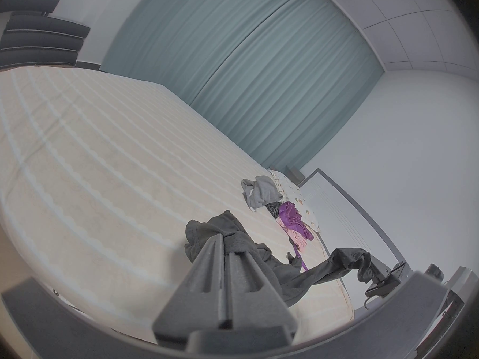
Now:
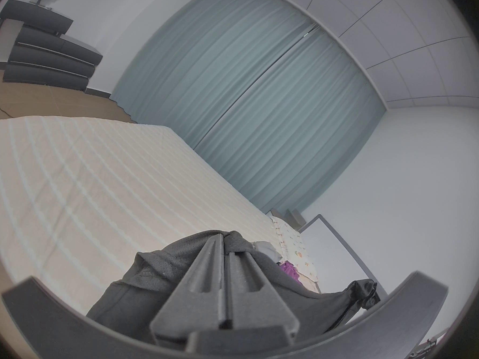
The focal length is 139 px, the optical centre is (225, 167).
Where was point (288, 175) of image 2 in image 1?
[285, 129]
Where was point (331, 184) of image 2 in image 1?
[330, 140]
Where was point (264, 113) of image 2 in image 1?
[259, 67]
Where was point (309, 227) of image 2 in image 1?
[308, 181]
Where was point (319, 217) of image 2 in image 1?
[318, 171]
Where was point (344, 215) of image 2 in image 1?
[343, 167]
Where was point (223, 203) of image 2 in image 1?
[220, 147]
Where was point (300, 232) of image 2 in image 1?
[300, 186]
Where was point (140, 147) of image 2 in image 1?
[135, 92]
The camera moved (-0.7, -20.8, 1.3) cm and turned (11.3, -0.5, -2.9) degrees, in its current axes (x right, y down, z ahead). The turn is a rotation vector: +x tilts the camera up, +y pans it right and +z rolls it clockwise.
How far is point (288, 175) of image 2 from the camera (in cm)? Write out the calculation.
Match in image 1: (285, 129)
Lens distortion: too large to triangulate
Estimated depth ~ 168.9 cm
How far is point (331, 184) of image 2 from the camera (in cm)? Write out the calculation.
Match in image 1: (330, 140)
Lens distortion: too large to triangulate
Estimated depth ~ 164.8 cm
